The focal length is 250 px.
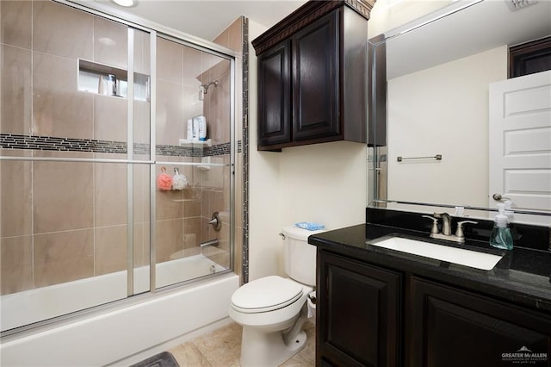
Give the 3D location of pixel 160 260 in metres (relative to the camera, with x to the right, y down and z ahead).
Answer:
(-0.91, 0.61, 1.97)

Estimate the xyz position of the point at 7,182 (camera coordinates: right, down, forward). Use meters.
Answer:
(-1.79, -0.01, 1.67)

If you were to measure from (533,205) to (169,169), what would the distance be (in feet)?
7.46

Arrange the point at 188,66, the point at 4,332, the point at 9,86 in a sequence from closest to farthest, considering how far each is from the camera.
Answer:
the point at 4,332 → the point at 9,86 → the point at 188,66

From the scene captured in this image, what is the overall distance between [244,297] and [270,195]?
925 mm

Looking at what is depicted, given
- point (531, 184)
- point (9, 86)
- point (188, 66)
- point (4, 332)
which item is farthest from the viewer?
point (188, 66)

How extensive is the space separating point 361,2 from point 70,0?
1719 mm

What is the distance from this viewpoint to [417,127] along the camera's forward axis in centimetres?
139

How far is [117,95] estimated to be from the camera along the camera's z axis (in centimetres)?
210

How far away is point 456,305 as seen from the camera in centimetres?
79

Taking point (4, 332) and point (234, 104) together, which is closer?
point (4, 332)

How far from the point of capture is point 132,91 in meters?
1.79

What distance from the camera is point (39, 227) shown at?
1.85 metres

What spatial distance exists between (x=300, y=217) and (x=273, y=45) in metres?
1.35

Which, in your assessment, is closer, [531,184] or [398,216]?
[531,184]

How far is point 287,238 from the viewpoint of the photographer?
1.79 meters

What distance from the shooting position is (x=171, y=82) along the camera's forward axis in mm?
2215

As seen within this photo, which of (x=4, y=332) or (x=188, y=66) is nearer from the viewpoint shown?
(x=4, y=332)

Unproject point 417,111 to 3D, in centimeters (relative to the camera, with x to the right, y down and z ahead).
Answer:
(79, -40, 139)

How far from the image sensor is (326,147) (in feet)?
6.07

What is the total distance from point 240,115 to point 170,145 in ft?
2.28

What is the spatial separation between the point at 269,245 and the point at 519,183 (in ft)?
5.46

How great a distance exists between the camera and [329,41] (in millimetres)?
1482
